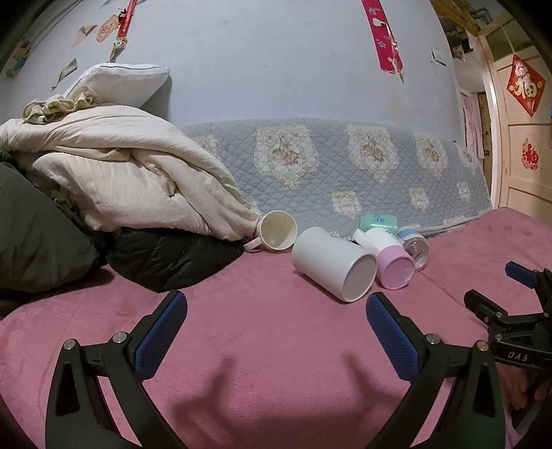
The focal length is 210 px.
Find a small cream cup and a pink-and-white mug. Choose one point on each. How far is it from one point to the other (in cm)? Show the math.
Small cream cup: at (278, 231), depth ≈ 45.9 cm
Pink-and-white mug: at (393, 264), depth ≈ 28.6 cm
Difference in the image plane ≈ 18.2 cm
Depth difference = 45.9 − 28.6 = 17.3 cm
Straight-line distance = √(difference in the image plane² + depth difference²) = √(18.2² + 17.3²) = 25.1 cm
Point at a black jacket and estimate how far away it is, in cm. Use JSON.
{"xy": [166, 257], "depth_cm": 29.5}
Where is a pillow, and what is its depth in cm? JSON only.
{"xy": [121, 85], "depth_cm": 34.3}
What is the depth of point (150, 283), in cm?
29.5
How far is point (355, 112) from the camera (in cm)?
66.5
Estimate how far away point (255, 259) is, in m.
0.41
